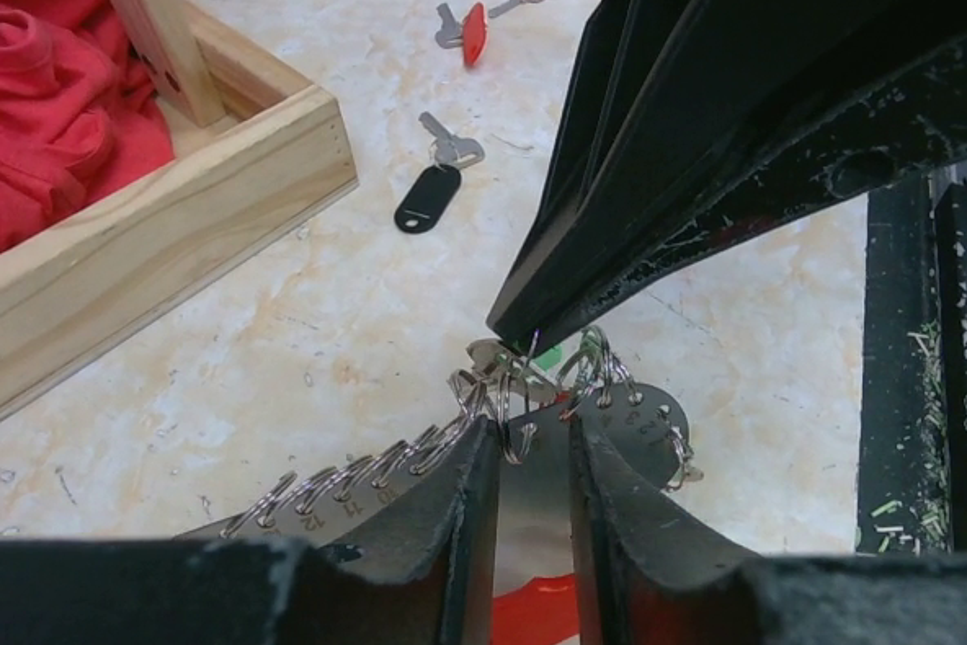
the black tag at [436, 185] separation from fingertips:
21.3 cm
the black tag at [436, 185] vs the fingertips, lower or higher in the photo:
higher
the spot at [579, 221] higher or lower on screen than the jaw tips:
higher
